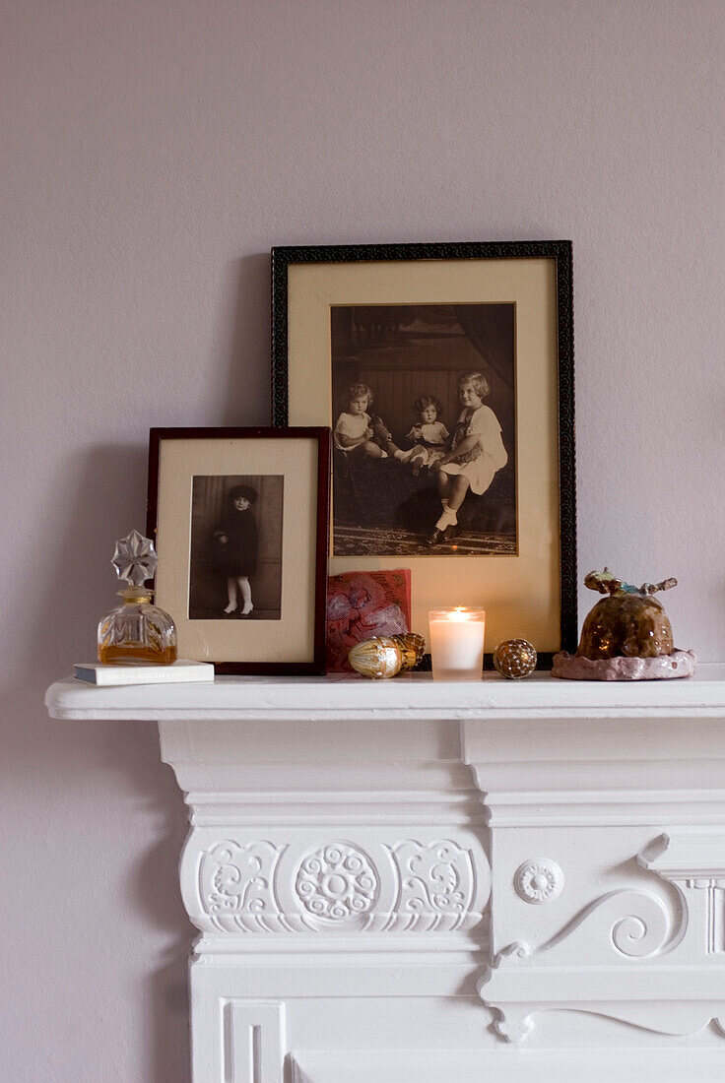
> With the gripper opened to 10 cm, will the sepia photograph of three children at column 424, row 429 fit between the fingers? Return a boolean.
false
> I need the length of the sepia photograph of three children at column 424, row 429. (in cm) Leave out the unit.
31
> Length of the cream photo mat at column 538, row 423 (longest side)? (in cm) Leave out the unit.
52
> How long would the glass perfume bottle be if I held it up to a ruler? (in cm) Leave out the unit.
15
